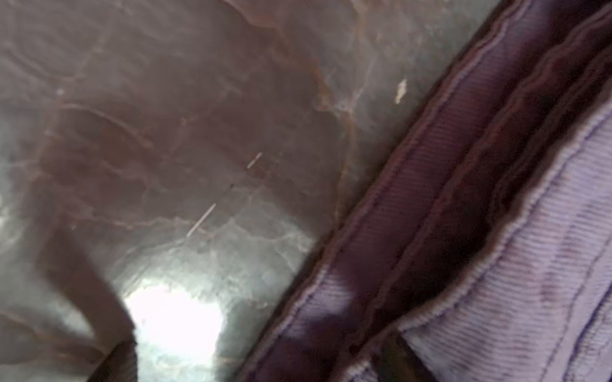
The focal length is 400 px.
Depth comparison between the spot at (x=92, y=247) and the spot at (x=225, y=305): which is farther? the spot at (x=225, y=305)
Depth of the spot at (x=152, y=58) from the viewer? 7.2 cm
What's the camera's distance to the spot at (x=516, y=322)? 10.4 cm
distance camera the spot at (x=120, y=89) 7.2 cm
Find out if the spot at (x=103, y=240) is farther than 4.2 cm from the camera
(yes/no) yes
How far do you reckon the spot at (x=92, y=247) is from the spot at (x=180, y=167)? 2.4 cm
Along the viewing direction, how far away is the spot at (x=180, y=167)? 8.4 cm
